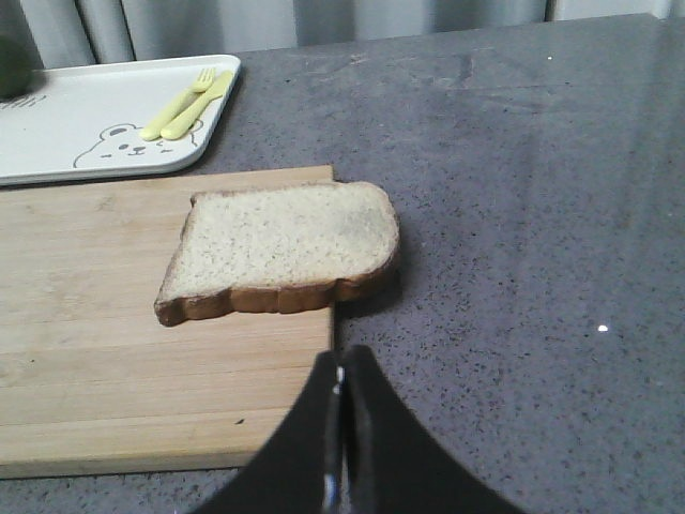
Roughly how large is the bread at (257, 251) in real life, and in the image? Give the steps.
Real span ≈ 13.6 cm
Edge pixels: (172, 261), (398, 236)
Span in pixels = √((398 − 172)² + (261 − 236)²) = 227 px
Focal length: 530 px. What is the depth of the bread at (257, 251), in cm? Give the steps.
Distance = focal length × real span / span in pixels = 530 × 13.6 / 227 = 31.8 cm
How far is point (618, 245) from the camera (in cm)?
33.4
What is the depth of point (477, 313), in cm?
30.2
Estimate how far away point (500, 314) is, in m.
0.299
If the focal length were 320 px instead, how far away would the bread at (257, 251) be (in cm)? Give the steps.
Distance = focal length × real span / span in pixels = 320 × 13.6 / 227 = 19.2 cm
